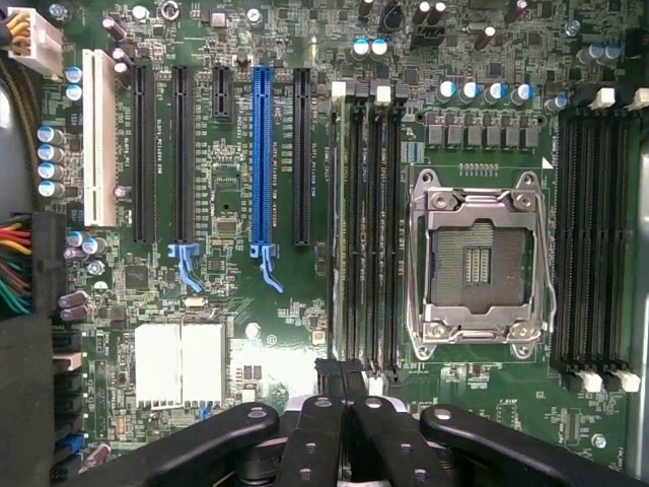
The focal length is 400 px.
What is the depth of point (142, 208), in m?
0.202
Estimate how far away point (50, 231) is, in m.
0.194
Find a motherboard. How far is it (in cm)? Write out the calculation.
Location: (388, 185)
Endpoints: (68, 234), (634, 234)
Size in the image = 634 − 68 = 566 px
Actual size ≈ 30.2 cm
Depth = focal length × actual size ÷ size in the image = 400 × 30.2 ÷ 566 = 21.3 cm
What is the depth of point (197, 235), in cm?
21.1
